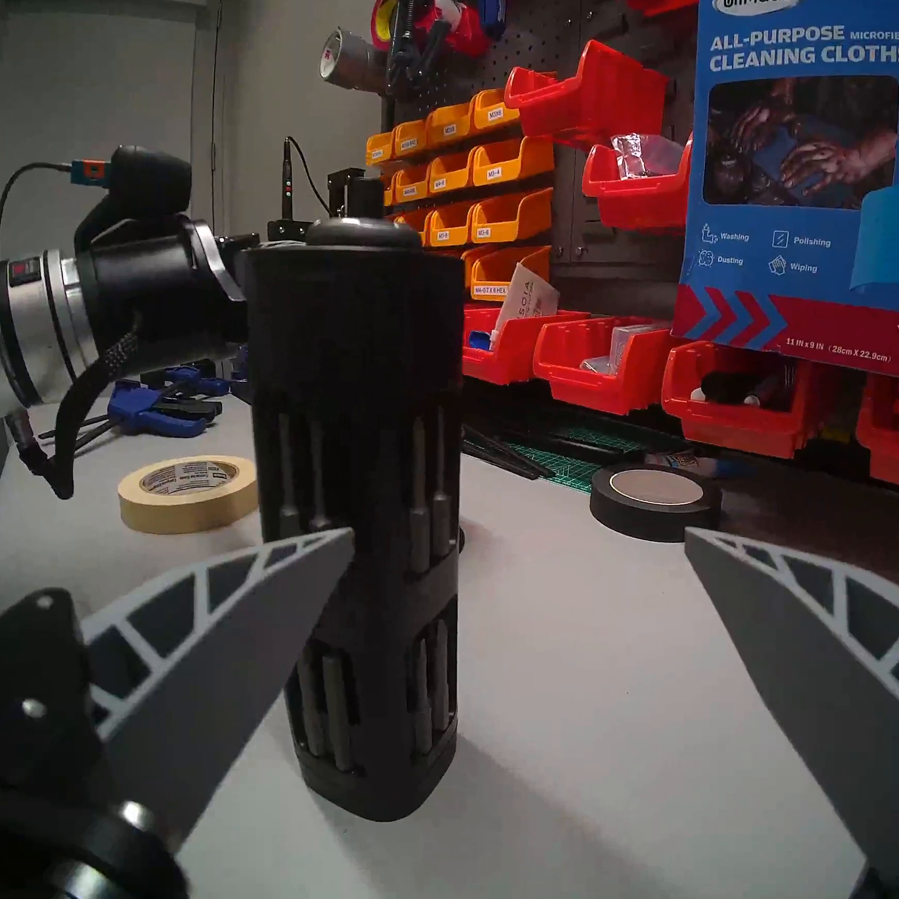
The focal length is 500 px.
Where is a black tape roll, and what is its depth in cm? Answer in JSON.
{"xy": [649, 502], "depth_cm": 39.6}
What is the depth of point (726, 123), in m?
0.290
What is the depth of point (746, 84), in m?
0.276
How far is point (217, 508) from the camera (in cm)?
37.0
